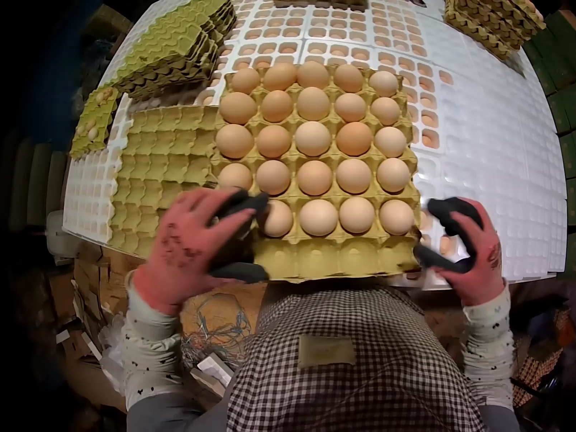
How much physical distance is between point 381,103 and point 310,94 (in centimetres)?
9.4

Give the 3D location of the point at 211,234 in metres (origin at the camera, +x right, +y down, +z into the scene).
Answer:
(-0.069, 0.016, 0.190)

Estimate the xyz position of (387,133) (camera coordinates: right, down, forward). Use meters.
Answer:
(0.115, -0.101, 0.234)

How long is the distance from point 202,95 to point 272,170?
0.402 meters

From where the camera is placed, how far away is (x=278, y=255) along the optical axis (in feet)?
0.967

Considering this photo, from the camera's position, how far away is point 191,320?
137.6cm

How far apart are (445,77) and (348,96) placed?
1.490 feet

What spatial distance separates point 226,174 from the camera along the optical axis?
25.3 cm

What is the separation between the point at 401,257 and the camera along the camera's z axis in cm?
26.5

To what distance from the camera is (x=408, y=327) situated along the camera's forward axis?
0.227m

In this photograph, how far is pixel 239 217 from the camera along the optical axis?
0.203m

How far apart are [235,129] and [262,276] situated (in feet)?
0.591

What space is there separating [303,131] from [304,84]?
8.1 cm

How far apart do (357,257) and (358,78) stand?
0.250 m

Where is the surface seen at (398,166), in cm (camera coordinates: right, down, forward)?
(12.9, -6.1, 23.4)

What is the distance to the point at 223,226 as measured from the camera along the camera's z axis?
0.196 meters

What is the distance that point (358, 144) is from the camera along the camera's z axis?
0.248 m

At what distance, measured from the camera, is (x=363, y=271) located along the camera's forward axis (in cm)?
24.7
